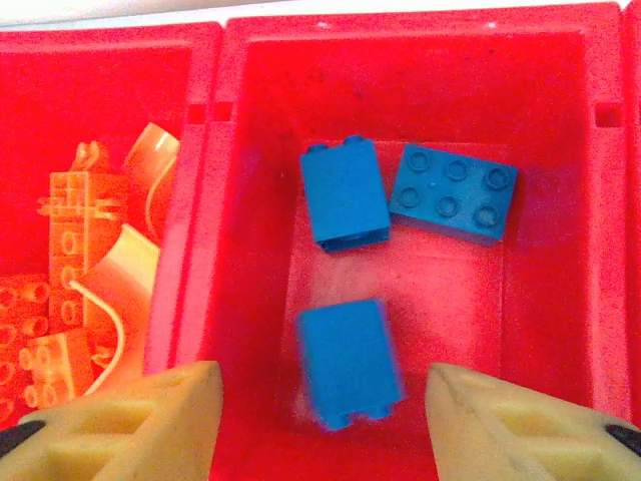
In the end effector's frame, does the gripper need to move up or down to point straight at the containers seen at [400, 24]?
up
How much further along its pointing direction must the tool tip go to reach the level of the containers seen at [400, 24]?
about 7 centimetres
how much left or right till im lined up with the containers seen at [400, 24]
2 centimetres to the right
